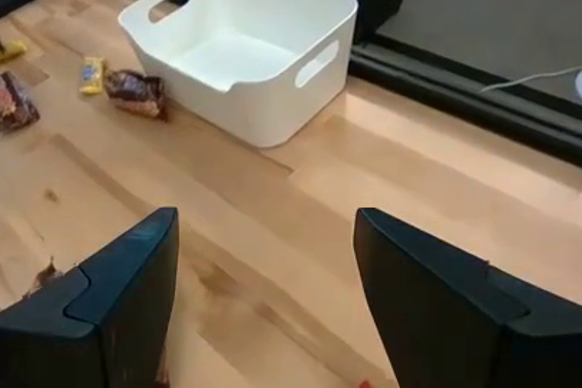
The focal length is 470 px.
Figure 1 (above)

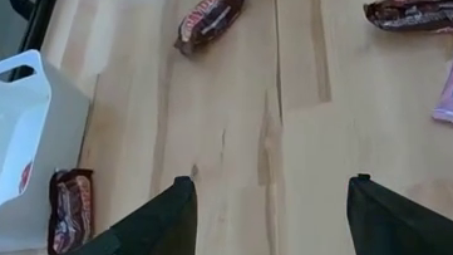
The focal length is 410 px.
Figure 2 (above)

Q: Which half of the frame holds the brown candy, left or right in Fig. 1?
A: left
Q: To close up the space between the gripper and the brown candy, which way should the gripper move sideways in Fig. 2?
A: right
